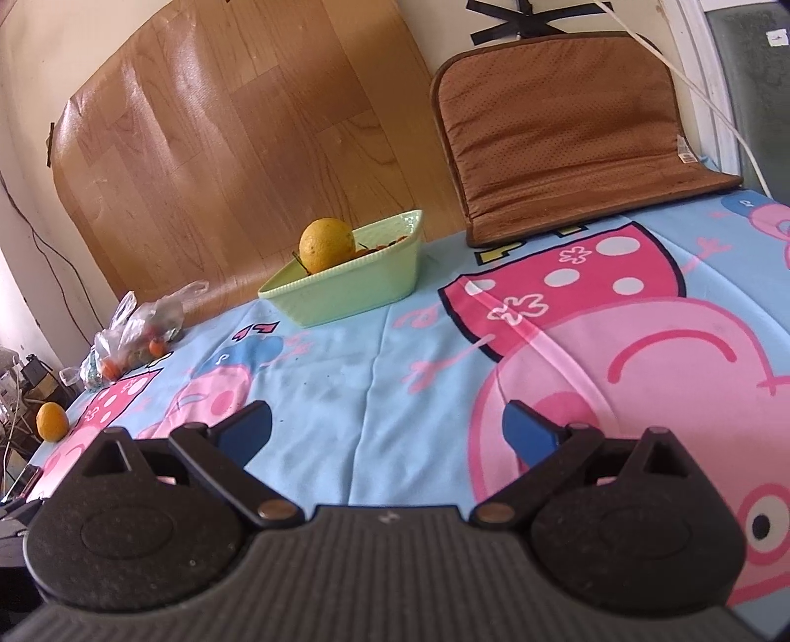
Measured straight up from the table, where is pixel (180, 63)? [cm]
41.4
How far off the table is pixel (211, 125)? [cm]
28.1
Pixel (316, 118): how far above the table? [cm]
20.6
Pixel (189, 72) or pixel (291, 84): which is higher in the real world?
pixel (189, 72)
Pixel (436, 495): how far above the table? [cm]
0.0
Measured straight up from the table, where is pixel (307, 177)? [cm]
13.3
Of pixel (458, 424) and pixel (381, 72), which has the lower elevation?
pixel (458, 424)
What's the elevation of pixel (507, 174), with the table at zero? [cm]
4.2
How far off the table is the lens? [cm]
13.7
